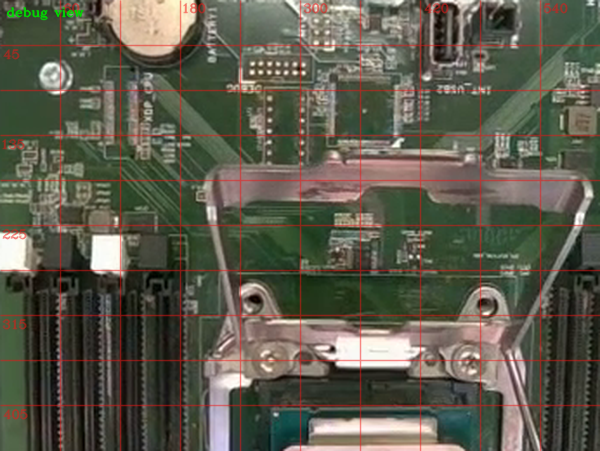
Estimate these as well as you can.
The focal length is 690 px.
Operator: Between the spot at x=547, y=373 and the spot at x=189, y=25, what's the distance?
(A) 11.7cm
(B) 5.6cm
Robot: A
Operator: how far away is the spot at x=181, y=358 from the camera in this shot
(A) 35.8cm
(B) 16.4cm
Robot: B
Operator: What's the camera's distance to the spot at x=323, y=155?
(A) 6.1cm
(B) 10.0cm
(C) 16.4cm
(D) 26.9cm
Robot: C
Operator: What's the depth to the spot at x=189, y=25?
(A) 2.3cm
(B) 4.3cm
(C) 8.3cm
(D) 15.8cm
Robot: D
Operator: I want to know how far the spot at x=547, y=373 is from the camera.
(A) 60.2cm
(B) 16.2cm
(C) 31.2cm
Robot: B
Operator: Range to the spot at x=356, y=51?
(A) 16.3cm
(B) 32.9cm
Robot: A
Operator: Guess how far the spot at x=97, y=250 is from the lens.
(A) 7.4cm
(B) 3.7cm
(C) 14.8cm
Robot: C
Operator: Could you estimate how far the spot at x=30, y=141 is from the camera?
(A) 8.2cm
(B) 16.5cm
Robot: B
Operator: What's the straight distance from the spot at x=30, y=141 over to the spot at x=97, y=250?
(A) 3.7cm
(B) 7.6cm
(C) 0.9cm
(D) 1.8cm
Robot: A
